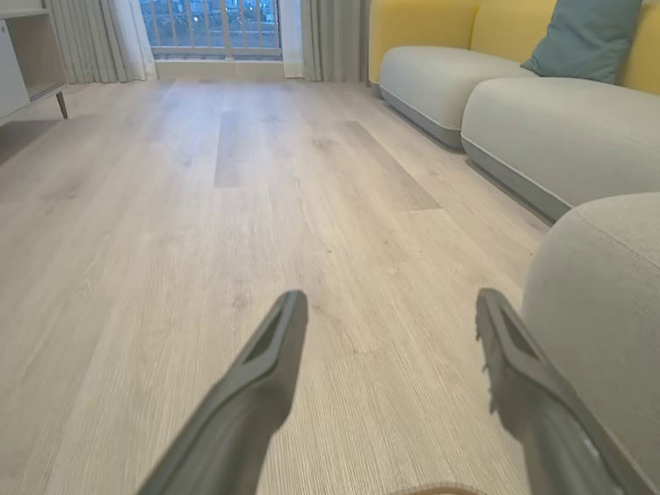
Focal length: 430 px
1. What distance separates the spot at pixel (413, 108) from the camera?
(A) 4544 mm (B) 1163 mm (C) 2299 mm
(C)
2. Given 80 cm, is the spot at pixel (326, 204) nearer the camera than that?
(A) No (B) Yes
(A)
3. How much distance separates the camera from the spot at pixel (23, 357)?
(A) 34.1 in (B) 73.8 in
(A)
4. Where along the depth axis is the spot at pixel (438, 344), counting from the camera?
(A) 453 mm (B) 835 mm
(B)
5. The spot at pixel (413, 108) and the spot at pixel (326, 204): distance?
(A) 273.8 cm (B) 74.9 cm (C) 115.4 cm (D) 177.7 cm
(C)
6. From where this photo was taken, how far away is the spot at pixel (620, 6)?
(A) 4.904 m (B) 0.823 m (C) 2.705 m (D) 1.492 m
(D)
